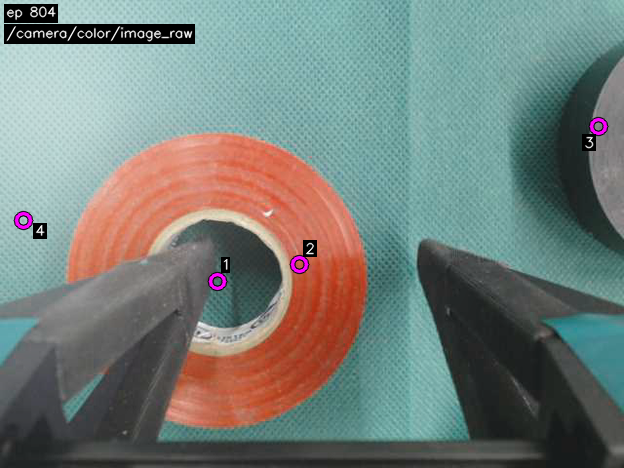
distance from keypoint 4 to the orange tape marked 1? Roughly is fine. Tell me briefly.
Somewhere around 2 inches.

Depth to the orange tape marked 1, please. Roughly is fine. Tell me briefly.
Approximately 7 inches.

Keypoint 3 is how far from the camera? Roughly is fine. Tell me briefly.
Estimated at 6 inches.

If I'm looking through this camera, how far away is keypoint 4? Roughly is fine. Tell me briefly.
Looks like 7 inches.

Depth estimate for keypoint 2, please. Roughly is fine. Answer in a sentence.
Keypoint 2 sits about 6 inches away.

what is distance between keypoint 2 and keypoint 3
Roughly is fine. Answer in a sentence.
I get 3 inches.

